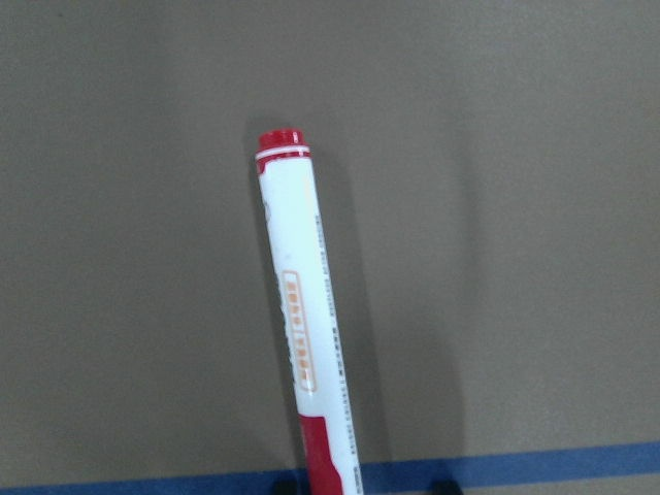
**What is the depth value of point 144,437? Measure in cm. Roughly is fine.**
15

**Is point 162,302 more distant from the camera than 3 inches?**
yes

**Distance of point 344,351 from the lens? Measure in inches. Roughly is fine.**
6

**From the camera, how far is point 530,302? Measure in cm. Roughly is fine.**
15

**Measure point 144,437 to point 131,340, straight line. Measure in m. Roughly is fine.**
0.03

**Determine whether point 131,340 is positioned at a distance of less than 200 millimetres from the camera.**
yes

